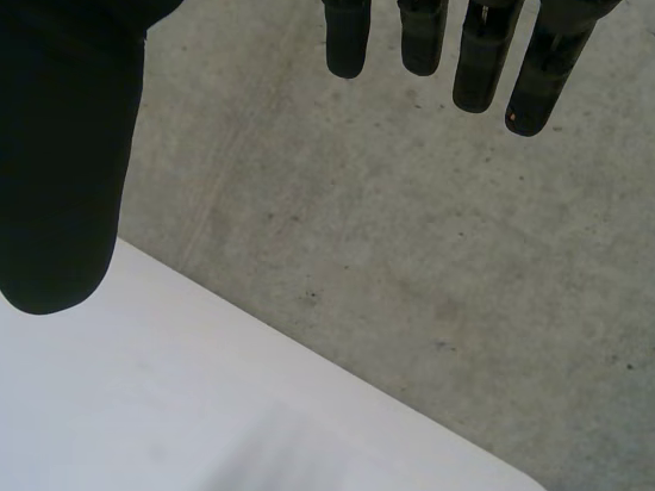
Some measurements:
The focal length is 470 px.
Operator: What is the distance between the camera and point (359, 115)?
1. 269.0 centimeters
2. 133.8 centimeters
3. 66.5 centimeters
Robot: 3
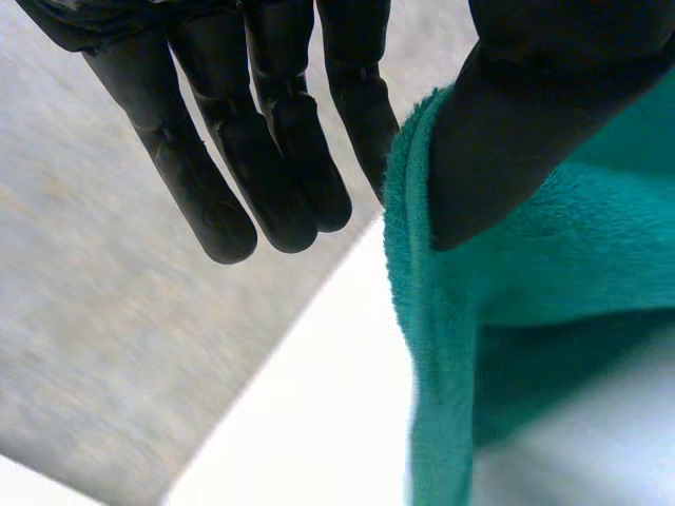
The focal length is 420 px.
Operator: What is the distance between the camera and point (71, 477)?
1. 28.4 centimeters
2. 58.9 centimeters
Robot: 2
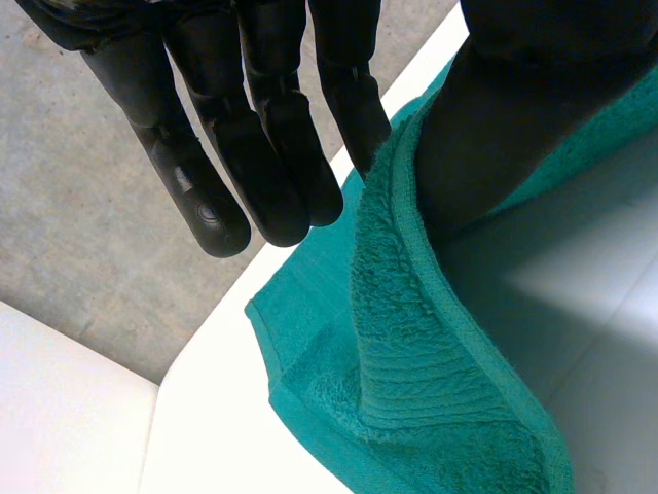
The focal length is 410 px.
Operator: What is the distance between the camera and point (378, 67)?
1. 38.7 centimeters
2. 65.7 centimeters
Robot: 2
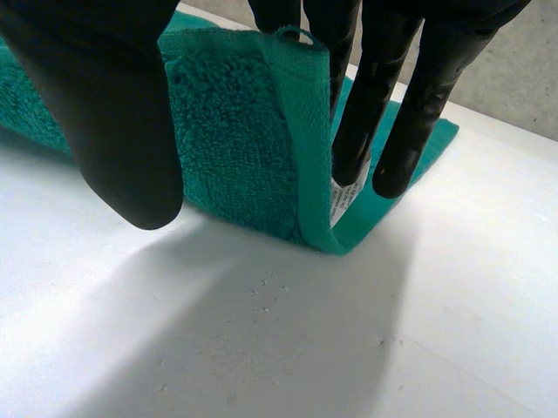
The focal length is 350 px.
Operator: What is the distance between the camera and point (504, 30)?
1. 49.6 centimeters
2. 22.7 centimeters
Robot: 1
